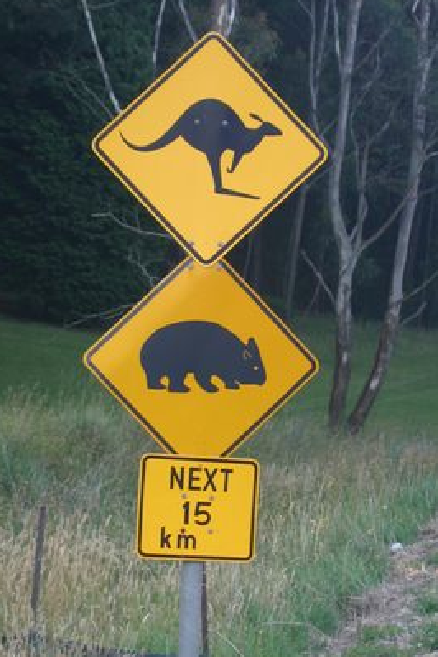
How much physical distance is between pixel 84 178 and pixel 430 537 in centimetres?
2912

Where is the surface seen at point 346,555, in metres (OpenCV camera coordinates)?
(1.00, 1.78, 11.96)

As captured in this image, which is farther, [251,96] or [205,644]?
[205,644]

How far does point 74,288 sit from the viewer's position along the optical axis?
42.2 meters

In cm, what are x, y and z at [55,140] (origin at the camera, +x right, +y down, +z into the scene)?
(-436, -499, 4142)

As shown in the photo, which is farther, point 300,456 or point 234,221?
point 300,456

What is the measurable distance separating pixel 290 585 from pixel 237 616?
1211 mm

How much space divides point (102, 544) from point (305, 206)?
4004 centimetres

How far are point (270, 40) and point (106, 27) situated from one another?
270 inches

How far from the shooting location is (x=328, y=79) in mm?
39720

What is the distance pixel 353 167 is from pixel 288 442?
15.7 metres

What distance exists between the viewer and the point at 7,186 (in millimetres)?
42450

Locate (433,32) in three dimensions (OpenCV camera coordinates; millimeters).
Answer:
(4280, -5890, 30886)

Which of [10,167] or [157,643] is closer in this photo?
[157,643]

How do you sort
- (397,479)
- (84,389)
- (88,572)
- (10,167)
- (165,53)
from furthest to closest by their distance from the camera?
1. (10,167)
2. (165,53)
3. (84,389)
4. (397,479)
5. (88,572)

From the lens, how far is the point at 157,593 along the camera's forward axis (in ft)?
33.0

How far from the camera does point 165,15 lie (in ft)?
114

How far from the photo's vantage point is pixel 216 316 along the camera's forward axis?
6.11 metres

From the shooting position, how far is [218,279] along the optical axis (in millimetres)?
6110

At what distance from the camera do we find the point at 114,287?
138 feet

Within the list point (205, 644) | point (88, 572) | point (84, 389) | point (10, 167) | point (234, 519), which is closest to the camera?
point (234, 519)

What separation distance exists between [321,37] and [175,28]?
5.59 metres

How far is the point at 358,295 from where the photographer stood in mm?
59149
